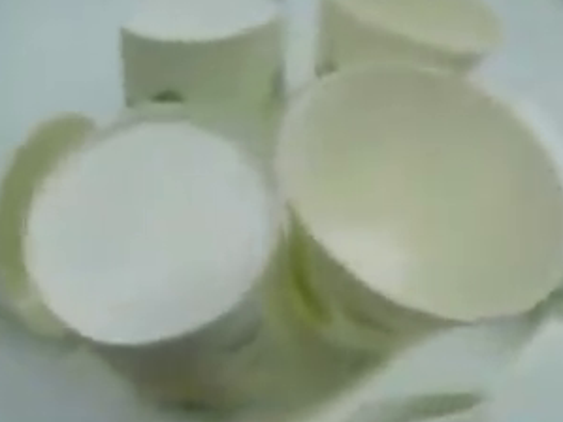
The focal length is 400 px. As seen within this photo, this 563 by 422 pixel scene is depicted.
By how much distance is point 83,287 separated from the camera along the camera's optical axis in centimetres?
6.4

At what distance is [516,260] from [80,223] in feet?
0.298

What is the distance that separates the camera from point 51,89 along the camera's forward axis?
8.18 inches

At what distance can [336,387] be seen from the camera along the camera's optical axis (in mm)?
134

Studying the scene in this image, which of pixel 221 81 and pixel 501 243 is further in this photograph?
pixel 221 81

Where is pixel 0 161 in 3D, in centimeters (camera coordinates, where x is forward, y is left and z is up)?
(17.9, 15.3, 3.4)

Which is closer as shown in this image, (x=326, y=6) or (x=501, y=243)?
(x=501, y=243)

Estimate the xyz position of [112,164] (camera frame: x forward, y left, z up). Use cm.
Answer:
(8.0, 3.6, 1.1)

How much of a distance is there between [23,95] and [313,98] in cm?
20.9

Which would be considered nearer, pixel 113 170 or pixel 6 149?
pixel 113 170

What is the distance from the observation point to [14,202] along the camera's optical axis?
0.323 feet

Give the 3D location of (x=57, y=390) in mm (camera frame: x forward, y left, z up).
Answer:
(125, 88, -63)

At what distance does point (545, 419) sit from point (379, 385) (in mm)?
81

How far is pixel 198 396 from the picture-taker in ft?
0.331

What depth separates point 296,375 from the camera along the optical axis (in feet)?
0.445

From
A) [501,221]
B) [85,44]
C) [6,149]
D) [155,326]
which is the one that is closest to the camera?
[155,326]

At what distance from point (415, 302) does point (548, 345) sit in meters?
0.133

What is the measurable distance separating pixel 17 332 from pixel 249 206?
0.129m

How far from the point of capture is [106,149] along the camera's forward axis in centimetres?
8.2

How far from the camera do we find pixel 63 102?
202 mm

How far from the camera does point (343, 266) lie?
0.229 ft

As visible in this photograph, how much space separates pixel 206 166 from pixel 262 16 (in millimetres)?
58

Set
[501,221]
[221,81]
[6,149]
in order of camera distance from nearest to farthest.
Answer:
[501,221], [221,81], [6,149]
